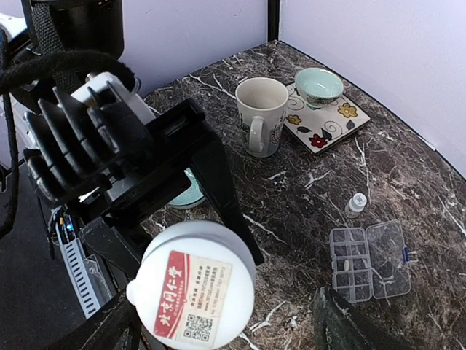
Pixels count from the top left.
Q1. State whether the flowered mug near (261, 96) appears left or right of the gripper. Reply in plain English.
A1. I'm going with right.

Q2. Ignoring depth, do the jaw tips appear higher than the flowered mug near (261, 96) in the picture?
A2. No.

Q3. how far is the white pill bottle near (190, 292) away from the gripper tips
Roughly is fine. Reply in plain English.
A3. 3 cm, roughly.

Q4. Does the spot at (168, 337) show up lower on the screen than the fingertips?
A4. Yes.

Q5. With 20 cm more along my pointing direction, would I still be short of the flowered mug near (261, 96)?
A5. Yes

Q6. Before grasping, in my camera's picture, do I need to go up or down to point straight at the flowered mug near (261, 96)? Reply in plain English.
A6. Looks like up.

